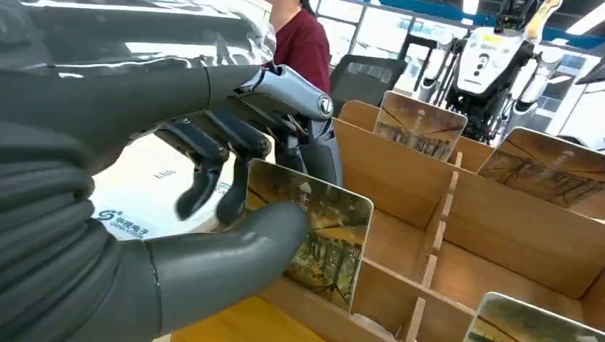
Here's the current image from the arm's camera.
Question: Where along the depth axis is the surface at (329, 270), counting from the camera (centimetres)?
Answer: 11.6cm.

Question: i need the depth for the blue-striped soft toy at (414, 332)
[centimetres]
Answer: Not in this picture.

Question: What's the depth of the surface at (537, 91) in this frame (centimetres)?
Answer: 123.6cm.

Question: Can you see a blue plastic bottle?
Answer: No.

